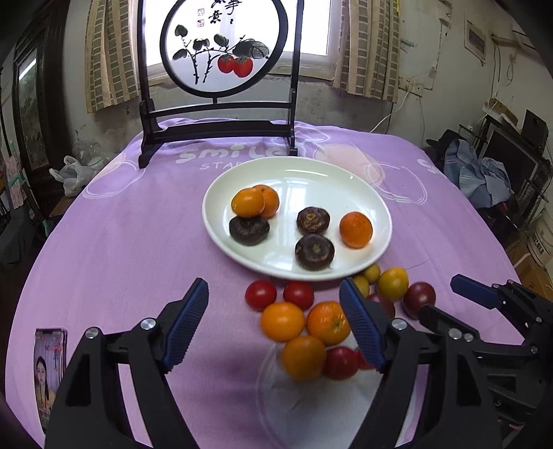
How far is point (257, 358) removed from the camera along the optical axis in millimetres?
164

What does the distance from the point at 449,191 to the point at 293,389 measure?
522mm

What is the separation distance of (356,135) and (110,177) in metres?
0.627

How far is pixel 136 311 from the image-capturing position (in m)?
0.181

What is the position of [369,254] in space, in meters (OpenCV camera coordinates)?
(0.111, 0.031, 0.225)

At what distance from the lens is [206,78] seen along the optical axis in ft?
1.170

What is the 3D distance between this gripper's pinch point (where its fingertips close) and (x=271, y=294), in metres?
0.063

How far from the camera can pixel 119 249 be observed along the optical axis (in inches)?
9.15

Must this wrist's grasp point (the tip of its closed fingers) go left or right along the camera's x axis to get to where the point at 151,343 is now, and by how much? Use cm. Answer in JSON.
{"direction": "left", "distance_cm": 4.6}

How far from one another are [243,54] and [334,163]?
29.3 cm

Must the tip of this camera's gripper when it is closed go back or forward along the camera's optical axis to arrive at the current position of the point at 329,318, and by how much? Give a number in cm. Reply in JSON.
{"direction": "forward", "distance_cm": 3.4}

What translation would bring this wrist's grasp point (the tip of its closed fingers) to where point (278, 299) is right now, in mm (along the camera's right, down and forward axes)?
(6, 39, 77)

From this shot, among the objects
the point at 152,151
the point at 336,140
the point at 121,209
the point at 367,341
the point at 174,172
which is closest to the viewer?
the point at 367,341

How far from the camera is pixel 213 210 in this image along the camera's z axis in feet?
0.875

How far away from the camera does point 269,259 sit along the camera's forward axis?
0.235 meters

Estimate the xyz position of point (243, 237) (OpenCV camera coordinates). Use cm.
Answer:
(-3.3, 1.1, 23.7)

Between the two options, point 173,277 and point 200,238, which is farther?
point 200,238

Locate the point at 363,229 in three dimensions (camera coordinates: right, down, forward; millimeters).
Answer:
(107, 3, 236)

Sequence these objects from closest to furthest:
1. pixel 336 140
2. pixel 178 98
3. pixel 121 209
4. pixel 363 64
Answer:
pixel 121 209 → pixel 336 140 → pixel 363 64 → pixel 178 98

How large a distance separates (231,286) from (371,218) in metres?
0.213

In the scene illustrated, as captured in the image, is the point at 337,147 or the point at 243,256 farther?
the point at 337,147

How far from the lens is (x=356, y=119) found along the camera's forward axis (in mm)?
994

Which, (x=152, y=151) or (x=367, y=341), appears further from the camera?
(x=152, y=151)

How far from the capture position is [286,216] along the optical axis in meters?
0.292

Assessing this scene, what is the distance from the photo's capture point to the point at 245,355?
0.165 meters

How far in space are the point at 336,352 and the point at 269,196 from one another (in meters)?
0.194

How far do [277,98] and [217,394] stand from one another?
112.0 cm
